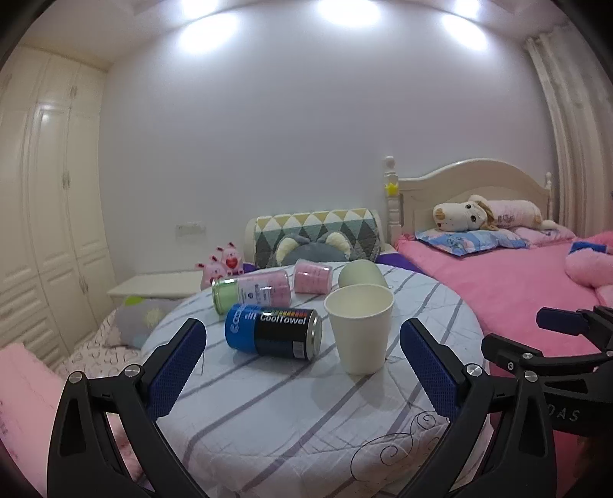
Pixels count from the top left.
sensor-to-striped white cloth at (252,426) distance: 17.0 cm
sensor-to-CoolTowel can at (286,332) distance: 25.3 cm
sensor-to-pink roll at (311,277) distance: 44.0 cm
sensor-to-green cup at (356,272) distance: 36.1 cm
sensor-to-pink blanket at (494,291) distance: 59.3 cm
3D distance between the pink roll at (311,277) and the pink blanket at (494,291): 65.7 cm
